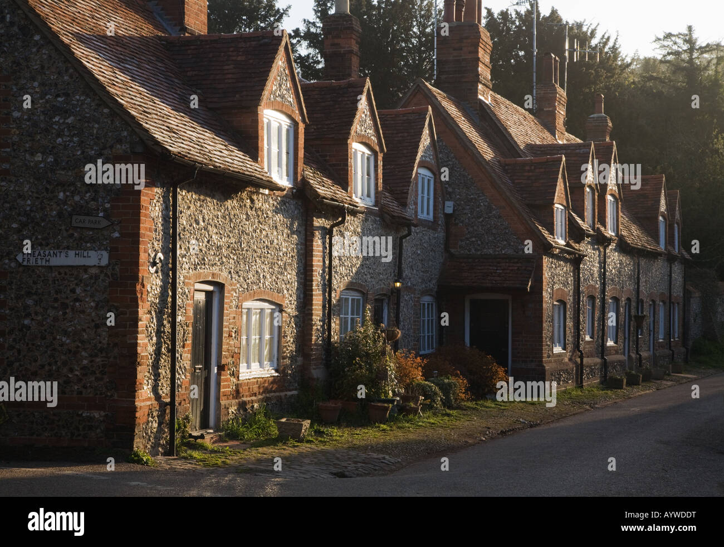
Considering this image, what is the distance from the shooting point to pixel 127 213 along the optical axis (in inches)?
463

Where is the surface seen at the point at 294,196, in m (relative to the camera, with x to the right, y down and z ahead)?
(-1.27, -1.45, 16.08)

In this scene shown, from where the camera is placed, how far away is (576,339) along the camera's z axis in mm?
25844

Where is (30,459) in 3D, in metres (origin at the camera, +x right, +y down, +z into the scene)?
(-4.54, 2.54, 11.63)

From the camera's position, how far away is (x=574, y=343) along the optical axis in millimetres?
25703

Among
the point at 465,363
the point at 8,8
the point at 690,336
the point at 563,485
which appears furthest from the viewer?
the point at 690,336

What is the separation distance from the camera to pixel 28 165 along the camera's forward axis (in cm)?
1212

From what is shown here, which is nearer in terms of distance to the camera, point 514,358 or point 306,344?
point 306,344

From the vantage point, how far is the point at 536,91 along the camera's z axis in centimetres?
3556

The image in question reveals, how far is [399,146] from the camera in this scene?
22.0m

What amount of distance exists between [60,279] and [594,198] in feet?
67.7

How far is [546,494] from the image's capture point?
959cm

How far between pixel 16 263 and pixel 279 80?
6169 millimetres

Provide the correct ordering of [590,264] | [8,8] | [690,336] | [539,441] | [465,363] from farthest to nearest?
[690,336]
[590,264]
[465,363]
[539,441]
[8,8]

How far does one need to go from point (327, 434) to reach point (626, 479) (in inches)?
224

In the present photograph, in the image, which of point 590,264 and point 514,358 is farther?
point 590,264

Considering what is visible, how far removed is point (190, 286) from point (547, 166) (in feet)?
48.0

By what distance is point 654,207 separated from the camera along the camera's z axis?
3597cm

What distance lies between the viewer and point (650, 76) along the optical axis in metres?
55.3

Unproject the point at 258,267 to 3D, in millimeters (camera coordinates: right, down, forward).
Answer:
(-1806, -97, 14773)

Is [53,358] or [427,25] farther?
[427,25]

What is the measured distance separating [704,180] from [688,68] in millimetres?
17464

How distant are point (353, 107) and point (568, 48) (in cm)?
3131
